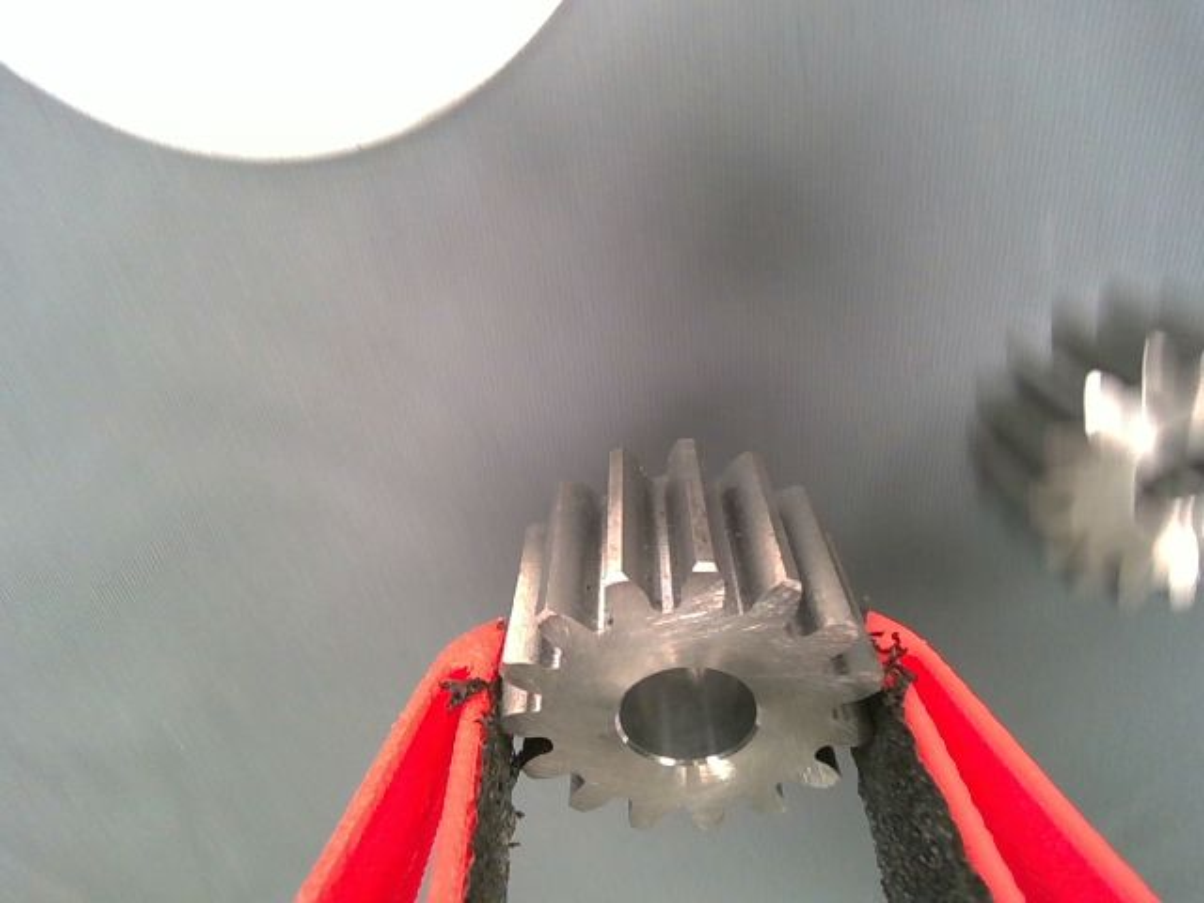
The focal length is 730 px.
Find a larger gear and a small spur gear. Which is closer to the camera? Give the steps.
Larger gear: at (691, 659), depth ~ 7.5 cm
Small spur gear: at (1093, 443), depth ~ 13.1 cm
Comparison: 7.5 < 13.1
Closer: larger gear
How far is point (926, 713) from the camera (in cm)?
7.3
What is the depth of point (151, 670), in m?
0.192
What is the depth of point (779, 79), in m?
0.123
